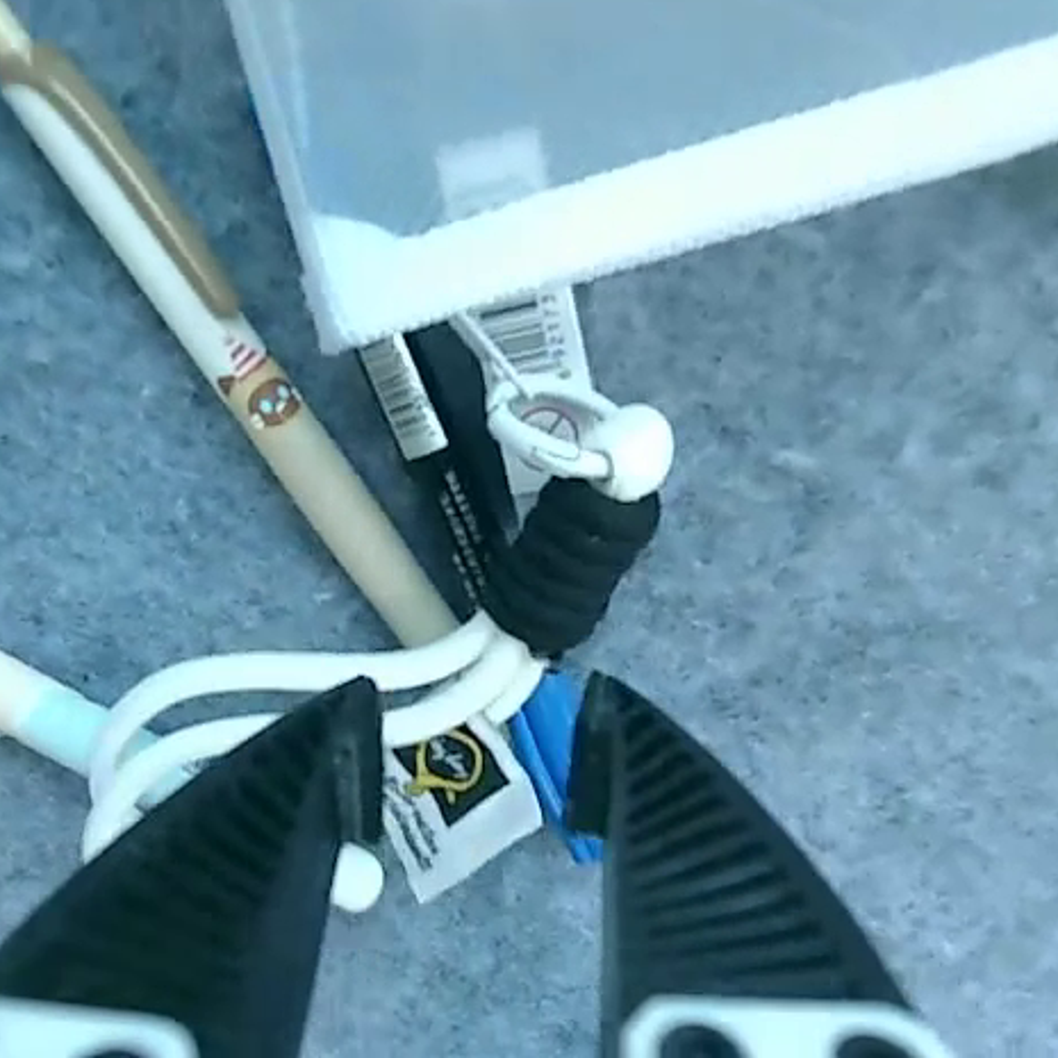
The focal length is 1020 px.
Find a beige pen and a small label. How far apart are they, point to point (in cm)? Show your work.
Beige pen: at (73, 126), depth ~ 15.5 cm
Small label: at (463, 806), depth ~ 17.9 cm
Offset in the image plane ~ 12.4 cm
Depth offset = 17.9 - 15.5 = 2.4 cm
Straight-line distance = sqrt(offset in the image plane**2 + depth offset**2) = sqrt(12.4**2 + 2.4**2) = 12.6 cm
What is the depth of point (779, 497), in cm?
17.5
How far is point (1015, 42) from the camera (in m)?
0.151
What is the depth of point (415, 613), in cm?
17.5
